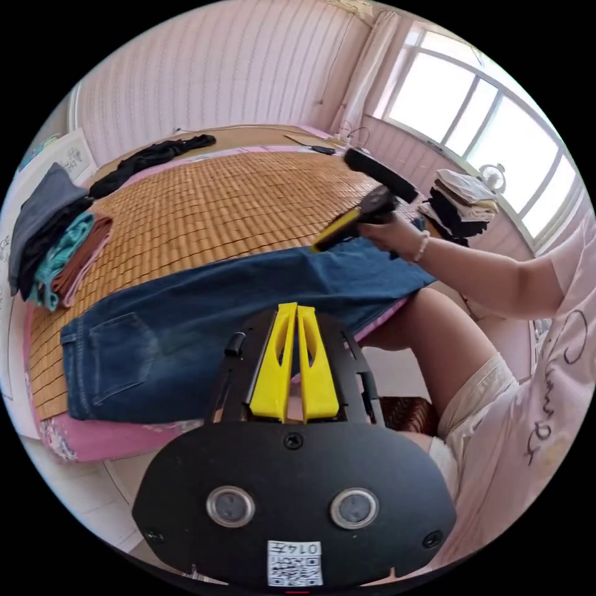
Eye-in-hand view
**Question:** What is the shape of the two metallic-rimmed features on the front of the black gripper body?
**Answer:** Round

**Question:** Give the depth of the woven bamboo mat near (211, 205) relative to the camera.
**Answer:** 448 millimeters

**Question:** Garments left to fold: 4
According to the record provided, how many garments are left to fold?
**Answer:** There are 4 garments left to fold.

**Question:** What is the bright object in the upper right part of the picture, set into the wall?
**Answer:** It is a window with several panes.

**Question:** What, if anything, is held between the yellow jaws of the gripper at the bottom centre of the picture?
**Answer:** The yellow jaws are not holding anything between them.

